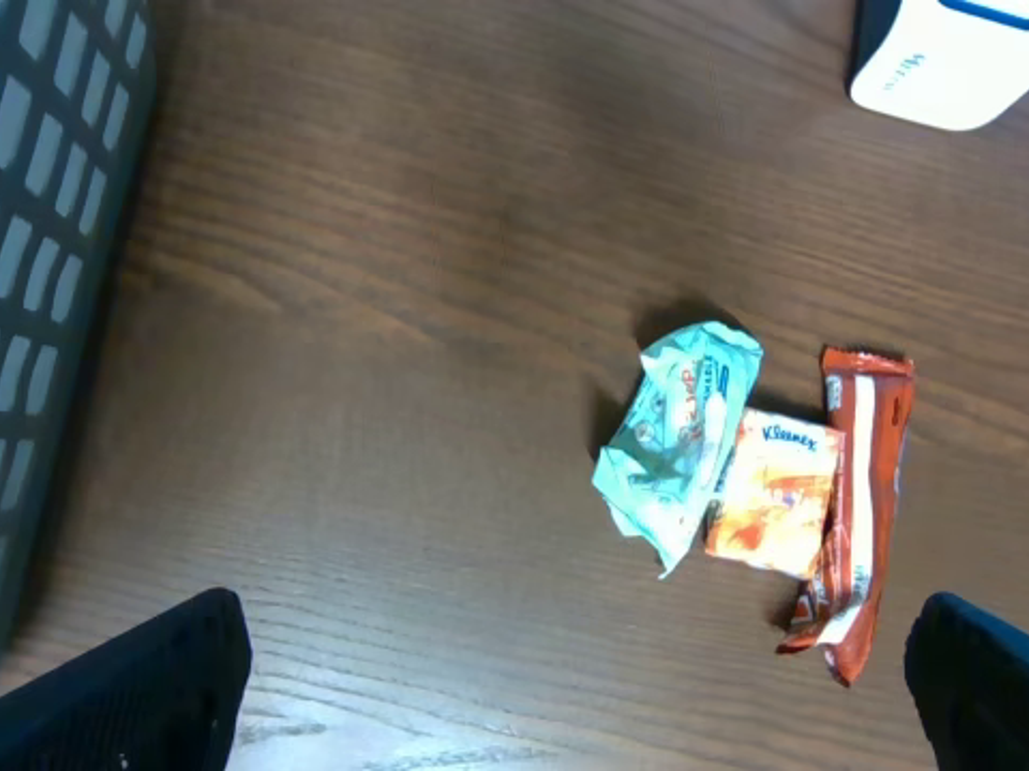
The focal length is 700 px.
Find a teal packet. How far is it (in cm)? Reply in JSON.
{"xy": [661, 461], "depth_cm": 31.5}
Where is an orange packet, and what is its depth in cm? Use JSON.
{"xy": [871, 382], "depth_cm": 35.8}
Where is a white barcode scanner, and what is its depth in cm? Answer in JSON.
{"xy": [950, 54], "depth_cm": 34.4}
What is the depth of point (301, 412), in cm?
32.7
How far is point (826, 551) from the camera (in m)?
0.331
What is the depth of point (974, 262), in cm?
39.9
